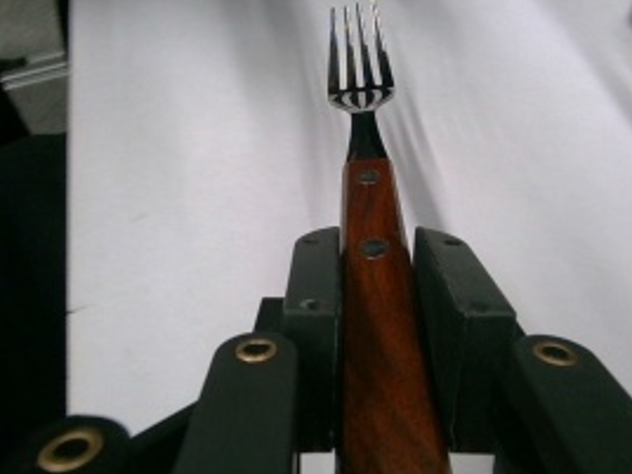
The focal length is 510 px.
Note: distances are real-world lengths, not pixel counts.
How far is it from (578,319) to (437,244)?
0.100 m

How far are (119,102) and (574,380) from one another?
0.229 metres

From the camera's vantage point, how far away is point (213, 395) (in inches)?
2.44

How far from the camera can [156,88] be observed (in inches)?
9.46

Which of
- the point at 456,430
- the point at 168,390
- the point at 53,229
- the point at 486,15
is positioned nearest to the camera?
the point at 456,430

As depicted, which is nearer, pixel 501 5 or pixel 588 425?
pixel 588 425

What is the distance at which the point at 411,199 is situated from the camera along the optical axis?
19.8 cm

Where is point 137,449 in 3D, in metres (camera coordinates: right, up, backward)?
(-0.022, -0.026, -0.063)

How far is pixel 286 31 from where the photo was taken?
9.83 inches

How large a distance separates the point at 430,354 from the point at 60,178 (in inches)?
11.47

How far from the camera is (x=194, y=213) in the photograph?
8.08 inches

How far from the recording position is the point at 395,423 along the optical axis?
0.244 ft

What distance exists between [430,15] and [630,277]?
0.492 feet

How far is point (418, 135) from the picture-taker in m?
0.212

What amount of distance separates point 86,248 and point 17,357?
109mm

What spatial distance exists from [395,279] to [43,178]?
0.932 feet

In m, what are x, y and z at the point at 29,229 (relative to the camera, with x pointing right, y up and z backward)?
(-0.167, 0.004, -0.300)

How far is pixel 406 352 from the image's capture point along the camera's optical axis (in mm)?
85

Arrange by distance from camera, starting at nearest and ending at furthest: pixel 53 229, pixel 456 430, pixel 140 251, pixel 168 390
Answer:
pixel 456 430 → pixel 168 390 → pixel 140 251 → pixel 53 229

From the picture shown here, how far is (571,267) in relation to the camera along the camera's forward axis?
17.8 cm

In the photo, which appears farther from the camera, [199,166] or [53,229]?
[53,229]

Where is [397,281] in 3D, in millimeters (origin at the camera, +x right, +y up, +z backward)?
(16, -9, -98)

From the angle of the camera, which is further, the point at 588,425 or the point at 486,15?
the point at 486,15
